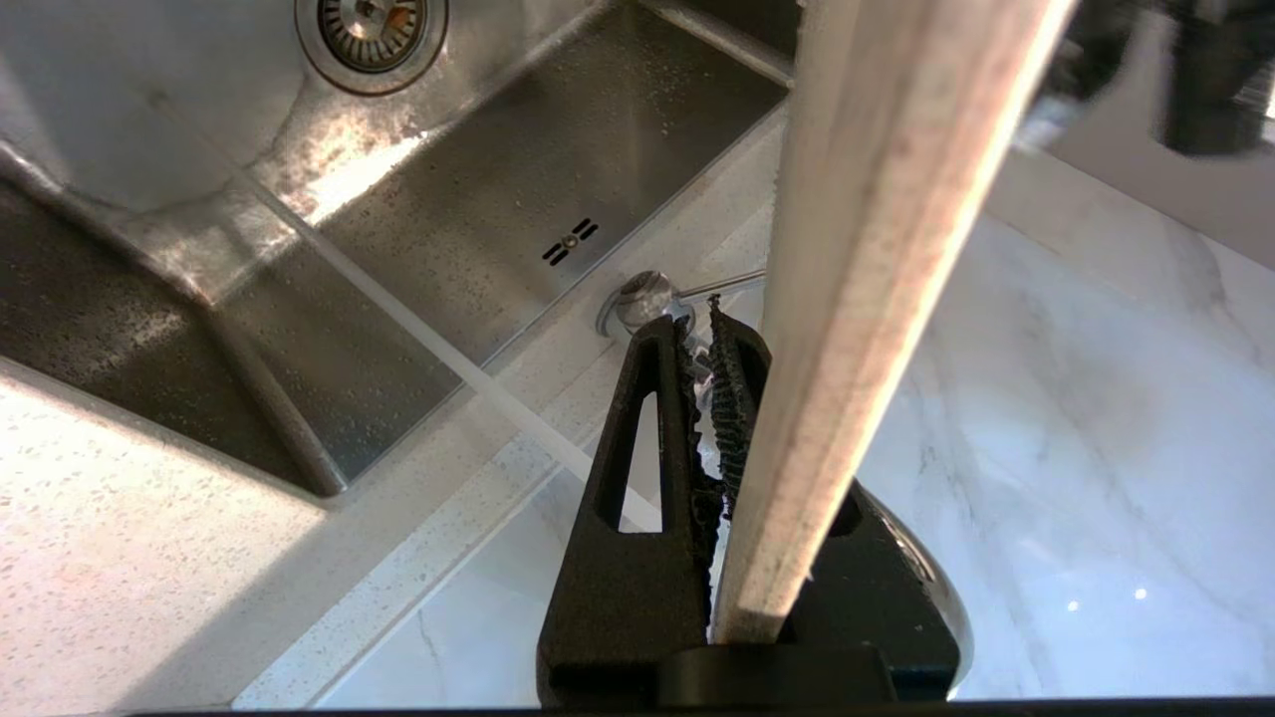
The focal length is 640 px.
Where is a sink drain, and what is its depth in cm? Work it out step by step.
Position in the image: (370, 38)
Opposite edges: (303, 47), (439, 47)
Size in the image = 439 - 303 = 136 px
Actual size ≈ 10.2 cm
Depth = focal length · actual size / size in the image = 640 · 10.2 / 136 = 48.0 cm
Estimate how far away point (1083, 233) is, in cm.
58.9
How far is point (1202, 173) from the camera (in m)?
0.546
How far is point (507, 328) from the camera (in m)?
0.477
